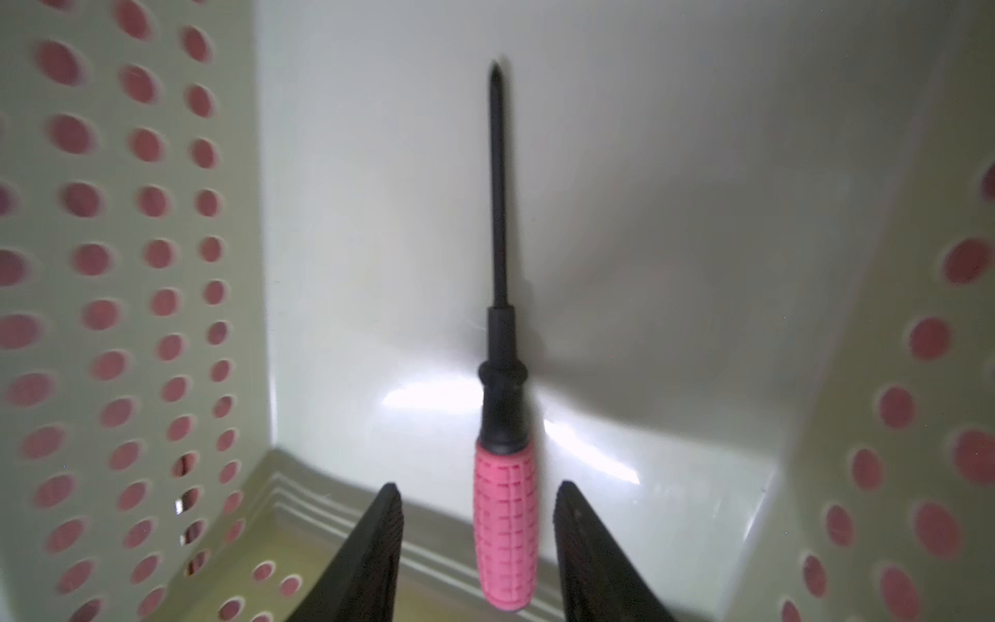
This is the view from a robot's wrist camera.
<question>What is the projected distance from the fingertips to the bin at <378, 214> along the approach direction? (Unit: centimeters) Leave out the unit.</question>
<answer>5.7</answer>
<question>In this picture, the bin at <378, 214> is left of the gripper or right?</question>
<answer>left</answer>
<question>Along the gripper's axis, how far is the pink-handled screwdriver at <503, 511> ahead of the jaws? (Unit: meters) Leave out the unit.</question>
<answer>0.012</answer>
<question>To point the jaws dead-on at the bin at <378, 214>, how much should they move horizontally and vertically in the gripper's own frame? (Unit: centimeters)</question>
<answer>left by 3.7, up by 6.1</answer>
